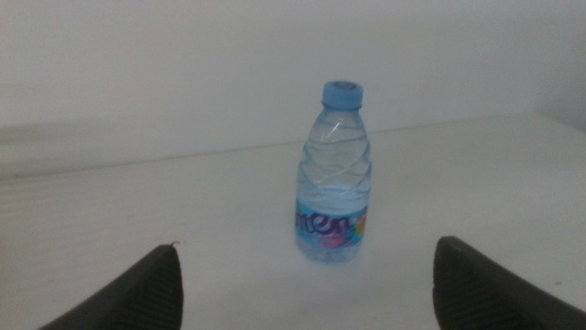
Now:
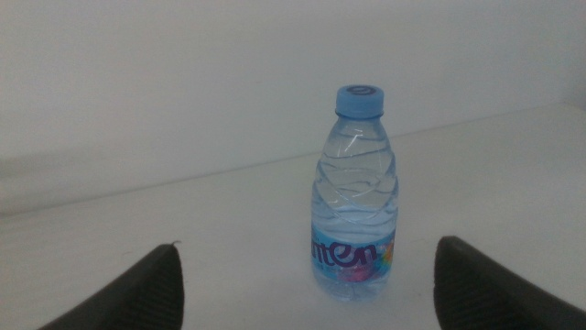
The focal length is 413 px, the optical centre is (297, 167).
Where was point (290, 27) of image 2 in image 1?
[287, 24]
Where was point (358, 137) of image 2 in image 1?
[339, 126]
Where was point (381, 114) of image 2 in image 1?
[360, 106]
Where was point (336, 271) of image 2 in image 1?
[315, 238]
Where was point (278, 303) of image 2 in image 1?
[264, 265]
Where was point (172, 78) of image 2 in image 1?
[178, 64]
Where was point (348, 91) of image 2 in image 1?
[333, 85]
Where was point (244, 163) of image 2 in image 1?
[238, 146]
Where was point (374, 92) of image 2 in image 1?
[355, 87]
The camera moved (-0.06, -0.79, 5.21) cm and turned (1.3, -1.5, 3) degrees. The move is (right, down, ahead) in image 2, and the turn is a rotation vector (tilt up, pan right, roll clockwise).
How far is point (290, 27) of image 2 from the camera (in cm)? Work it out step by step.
In image 1: (287, 24)
Lens distortion: small
Without the rotation = (287, 24) rotated by (-1.3, 1.5, -3) degrees = (291, 35)
Disparity in y = 35 - 27 = 8 px, too small to triangulate
Depth ≈ 47.5 cm
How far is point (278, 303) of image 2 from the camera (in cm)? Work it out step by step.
In image 1: (264, 265)
Lens distortion: small
Without the rotation = (264, 265) rotated by (-1.3, 1.5, -3) degrees = (280, 276)
Disparity in y = 276 - 303 = -27 px
Pixels from centre = 276 - 167 = 109 px
Depth = (focal length * move down - pixels from centre * move ahead) / disparity = (413 * (-0.79) - 109 * 5.21) / (-27) = (-326.27 - 567.89) / (-27) = -894.16 / (-27) = 33.1 cm
